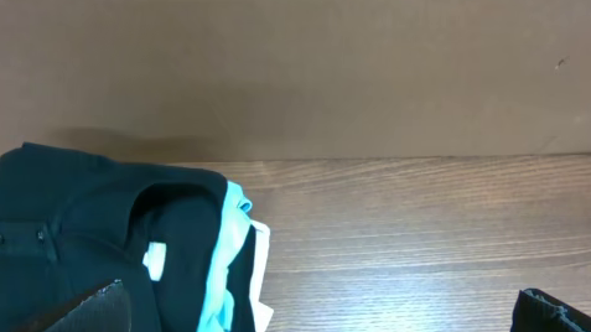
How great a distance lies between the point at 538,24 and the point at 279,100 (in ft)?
0.873

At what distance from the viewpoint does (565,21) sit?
1.128ft

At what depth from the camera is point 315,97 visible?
1.464ft

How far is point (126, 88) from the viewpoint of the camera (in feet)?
1.401

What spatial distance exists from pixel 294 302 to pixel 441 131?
0.959ft

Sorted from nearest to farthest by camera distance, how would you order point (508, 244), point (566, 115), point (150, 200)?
point (150, 200) → point (566, 115) → point (508, 244)

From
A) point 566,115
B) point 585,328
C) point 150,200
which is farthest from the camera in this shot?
point 566,115

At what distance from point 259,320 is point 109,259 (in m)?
0.213

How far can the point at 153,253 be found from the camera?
35.1 cm

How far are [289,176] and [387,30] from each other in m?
0.288

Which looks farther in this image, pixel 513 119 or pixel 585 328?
pixel 513 119

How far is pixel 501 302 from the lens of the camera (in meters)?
0.497

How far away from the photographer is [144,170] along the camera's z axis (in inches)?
15.14

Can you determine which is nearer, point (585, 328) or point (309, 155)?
point (585, 328)

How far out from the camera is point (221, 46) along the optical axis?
370mm

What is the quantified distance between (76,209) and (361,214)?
0.348 meters

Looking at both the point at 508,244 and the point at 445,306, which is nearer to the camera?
the point at 445,306

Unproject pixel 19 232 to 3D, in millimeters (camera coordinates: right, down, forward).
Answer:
(-226, 54, 345)

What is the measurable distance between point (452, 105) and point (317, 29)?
0.689 feet

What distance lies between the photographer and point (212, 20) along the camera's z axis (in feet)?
1.112

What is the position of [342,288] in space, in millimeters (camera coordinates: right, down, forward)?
(60, 155, 510)

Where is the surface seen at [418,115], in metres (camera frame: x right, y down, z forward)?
(0.152, -0.062, 0.487)

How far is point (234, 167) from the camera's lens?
0.596 meters
